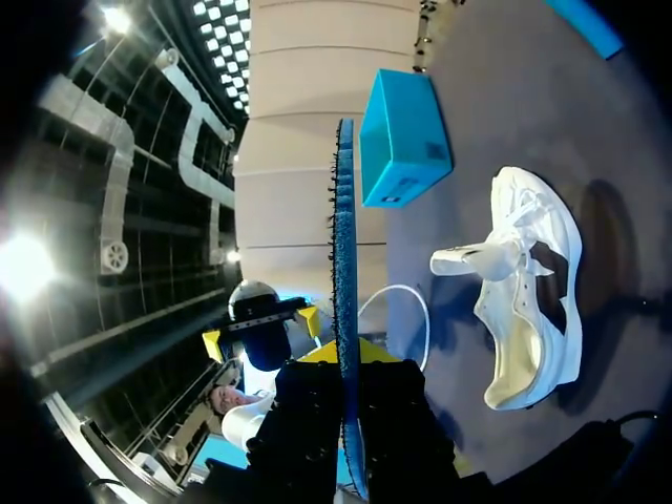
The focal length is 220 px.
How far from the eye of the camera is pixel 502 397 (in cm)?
15.0

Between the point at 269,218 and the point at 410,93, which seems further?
the point at 269,218

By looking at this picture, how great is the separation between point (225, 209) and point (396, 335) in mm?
6843

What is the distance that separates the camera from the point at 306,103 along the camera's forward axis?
1.867 m

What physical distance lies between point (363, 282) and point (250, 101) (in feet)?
7.479

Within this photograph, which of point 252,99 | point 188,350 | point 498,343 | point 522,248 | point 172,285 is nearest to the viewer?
point 522,248

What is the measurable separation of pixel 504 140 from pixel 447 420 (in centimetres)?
61.2

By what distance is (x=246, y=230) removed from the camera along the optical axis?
6.190ft

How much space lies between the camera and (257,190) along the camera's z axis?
5.911 feet

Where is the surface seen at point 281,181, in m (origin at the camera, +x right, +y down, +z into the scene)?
(-0.609, -0.681, 1.807)

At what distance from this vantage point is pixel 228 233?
6192 mm

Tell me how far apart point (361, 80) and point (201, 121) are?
494.8 cm

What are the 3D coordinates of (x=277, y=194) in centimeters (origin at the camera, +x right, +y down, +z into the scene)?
(-64.9, -56.3, 183.4)

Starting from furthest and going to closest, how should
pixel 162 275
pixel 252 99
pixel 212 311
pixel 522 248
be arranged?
1. pixel 212 311
2. pixel 162 275
3. pixel 252 99
4. pixel 522 248

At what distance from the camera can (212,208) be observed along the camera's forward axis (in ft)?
17.691

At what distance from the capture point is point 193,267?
486.9 cm

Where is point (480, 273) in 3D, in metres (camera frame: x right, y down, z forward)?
(0.096, 0.011, 0.144)

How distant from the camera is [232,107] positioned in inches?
178.77

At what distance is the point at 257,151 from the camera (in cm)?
178.5

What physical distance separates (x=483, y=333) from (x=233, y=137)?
23.726ft

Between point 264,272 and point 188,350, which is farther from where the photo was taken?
point 188,350

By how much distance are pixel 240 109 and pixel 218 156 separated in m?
1.546

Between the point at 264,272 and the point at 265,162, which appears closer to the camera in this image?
the point at 265,162
